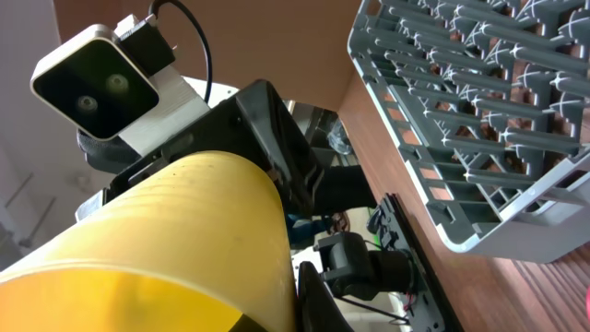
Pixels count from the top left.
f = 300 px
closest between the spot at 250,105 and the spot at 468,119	The spot at 250,105.
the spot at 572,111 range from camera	27 centimeters.
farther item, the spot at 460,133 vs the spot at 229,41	The spot at 229,41.
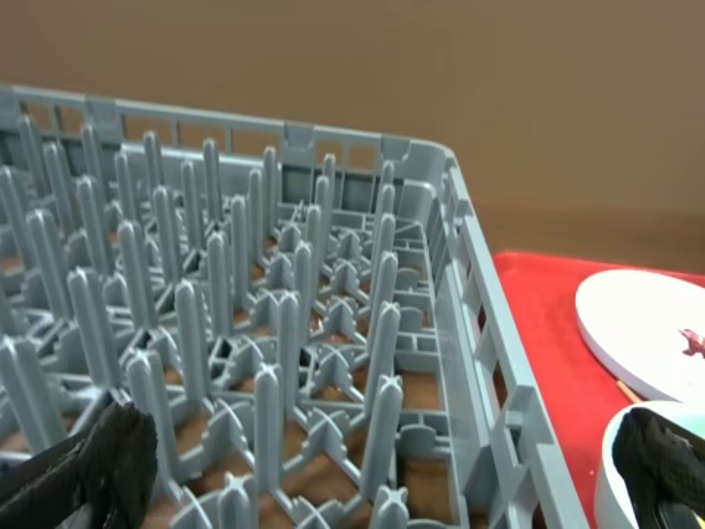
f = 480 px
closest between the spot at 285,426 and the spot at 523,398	The spot at 523,398.
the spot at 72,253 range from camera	38 centimeters.
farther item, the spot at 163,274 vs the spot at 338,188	The spot at 338,188.
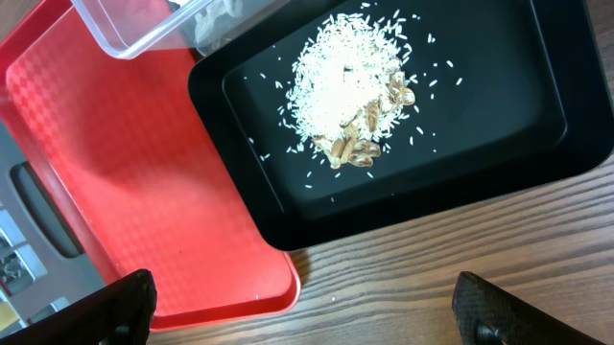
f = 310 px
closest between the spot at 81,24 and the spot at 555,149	The spot at 555,149.
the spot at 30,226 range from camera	41 centimeters.
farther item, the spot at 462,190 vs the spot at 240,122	The spot at 240,122.
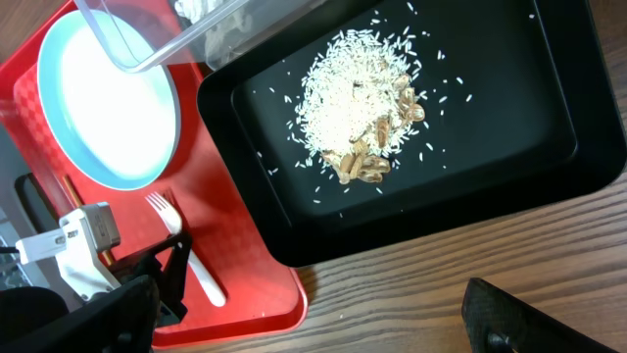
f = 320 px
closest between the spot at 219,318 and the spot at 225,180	The spot at 225,180.
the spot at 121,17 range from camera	22 centimeters.
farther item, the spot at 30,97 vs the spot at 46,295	The spot at 30,97.
